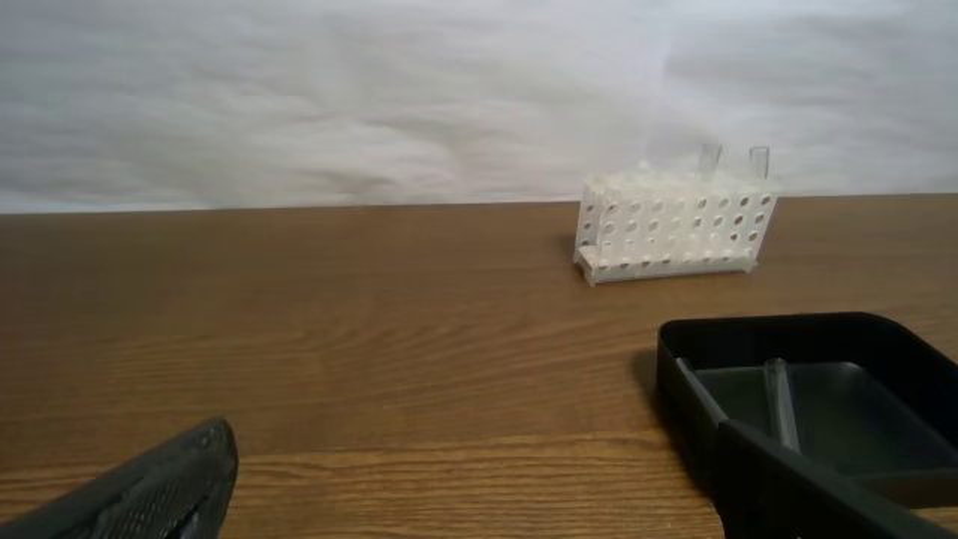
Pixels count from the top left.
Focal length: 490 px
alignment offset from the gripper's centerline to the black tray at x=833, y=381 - right: 0.257 m and down: 0.159 m
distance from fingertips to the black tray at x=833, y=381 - 0.379 m
